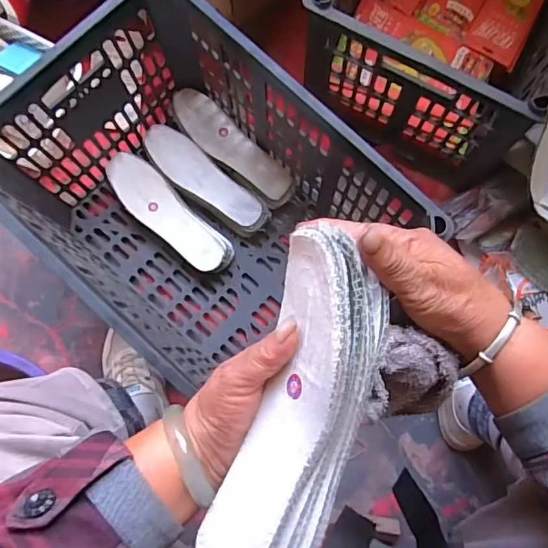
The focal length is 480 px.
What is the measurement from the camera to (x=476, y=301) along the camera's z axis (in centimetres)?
27.9

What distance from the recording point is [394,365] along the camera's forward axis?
11.26 inches

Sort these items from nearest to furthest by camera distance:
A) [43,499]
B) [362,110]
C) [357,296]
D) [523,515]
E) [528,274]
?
[357,296] < [43,499] < [523,515] < [528,274] < [362,110]

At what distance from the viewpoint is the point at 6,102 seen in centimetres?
59.8

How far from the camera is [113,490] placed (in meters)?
0.298

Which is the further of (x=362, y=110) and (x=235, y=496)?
(x=362, y=110)

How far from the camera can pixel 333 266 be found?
265mm

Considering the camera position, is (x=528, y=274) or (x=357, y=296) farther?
(x=528, y=274)

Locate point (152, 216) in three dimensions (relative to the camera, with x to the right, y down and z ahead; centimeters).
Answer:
(-18.8, -9.0, 78.9)

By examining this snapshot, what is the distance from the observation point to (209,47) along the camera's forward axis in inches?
26.22

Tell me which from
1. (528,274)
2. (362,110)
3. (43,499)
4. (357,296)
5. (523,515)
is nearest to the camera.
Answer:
(357,296)

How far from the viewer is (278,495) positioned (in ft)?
0.942

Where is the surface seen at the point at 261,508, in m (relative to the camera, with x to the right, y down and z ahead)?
(-0.006, 0.146, 0.295)

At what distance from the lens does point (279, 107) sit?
640mm

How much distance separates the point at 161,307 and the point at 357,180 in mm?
381

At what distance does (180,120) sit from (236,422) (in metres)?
0.618

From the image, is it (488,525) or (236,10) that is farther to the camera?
(236,10)

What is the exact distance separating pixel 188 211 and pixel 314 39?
12.58 inches

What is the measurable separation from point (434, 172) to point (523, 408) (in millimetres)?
629

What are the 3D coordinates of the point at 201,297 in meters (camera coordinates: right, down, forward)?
(-0.115, 0.040, 0.803)

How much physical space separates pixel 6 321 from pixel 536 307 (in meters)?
0.834

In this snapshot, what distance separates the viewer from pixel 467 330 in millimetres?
281

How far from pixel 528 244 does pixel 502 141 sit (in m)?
0.162
